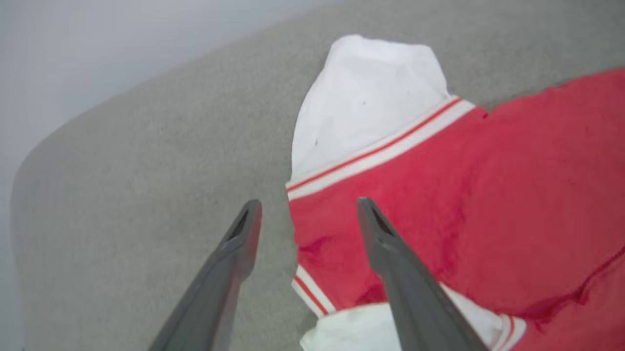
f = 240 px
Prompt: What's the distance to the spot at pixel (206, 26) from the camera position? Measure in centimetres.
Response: roughly 35.6 cm

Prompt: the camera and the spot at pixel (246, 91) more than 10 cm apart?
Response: yes

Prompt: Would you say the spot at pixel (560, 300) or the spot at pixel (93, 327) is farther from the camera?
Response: the spot at pixel (93, 327)

